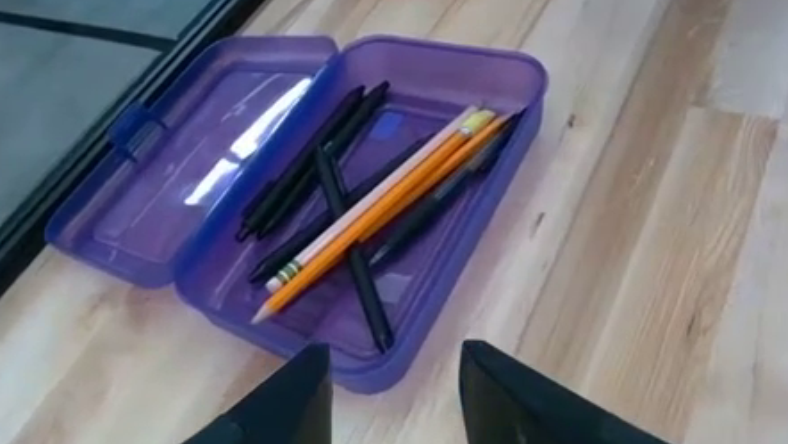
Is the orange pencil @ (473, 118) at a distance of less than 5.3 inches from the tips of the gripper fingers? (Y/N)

N.

